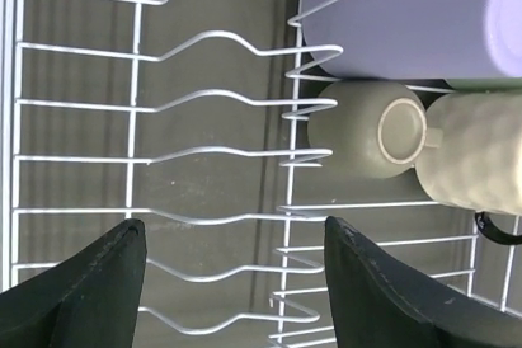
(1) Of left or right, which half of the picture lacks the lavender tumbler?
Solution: left
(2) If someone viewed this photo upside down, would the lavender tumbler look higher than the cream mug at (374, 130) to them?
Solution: no
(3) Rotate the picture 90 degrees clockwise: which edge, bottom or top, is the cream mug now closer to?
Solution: bottom
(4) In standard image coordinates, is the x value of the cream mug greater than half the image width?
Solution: yes
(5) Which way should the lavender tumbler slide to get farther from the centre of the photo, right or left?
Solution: right
